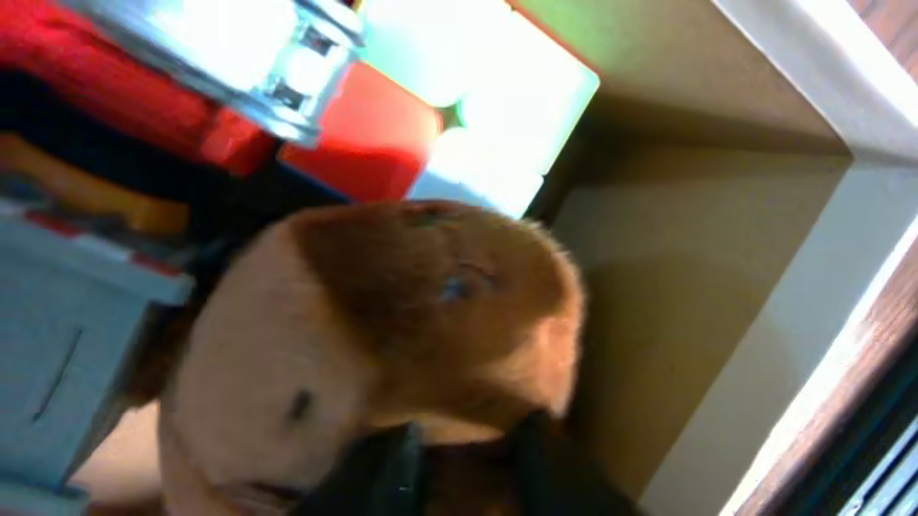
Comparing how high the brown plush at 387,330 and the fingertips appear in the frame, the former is higher.
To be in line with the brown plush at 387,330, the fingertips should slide 1.0 cm to the left.
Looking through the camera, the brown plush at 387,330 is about 6.8 cm away.
